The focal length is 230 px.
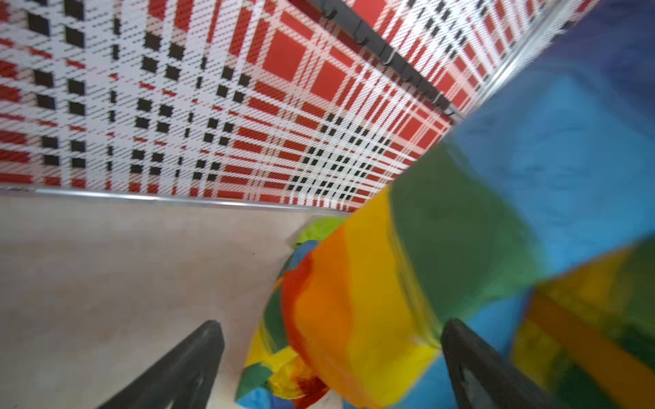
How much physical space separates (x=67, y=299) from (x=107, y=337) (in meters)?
0.07

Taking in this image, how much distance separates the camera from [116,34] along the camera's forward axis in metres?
0.33

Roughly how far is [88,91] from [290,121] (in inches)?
13.38

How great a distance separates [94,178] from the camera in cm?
43.8

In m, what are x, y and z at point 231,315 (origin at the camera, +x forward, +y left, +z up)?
(0.389, 0.171, -0.180)

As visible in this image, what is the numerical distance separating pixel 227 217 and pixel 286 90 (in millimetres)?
300

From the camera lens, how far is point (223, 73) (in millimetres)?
419

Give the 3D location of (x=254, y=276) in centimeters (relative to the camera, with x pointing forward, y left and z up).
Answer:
(46.5, 15.8, -14.0)

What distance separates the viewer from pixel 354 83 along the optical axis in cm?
55.5

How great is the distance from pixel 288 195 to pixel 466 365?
680 millimetres

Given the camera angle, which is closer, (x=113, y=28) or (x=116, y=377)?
(x=116, y=377)

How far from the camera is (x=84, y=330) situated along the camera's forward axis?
11.34 inches

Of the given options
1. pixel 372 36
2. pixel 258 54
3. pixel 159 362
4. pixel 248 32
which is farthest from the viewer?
pixel 372 36

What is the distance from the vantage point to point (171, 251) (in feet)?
1.36

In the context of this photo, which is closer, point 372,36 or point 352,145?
point 372,36

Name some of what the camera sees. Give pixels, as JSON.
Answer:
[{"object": "cloth", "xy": [357, 311]}]

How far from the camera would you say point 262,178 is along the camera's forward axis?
0.63m

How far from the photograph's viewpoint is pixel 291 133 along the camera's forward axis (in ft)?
1.89
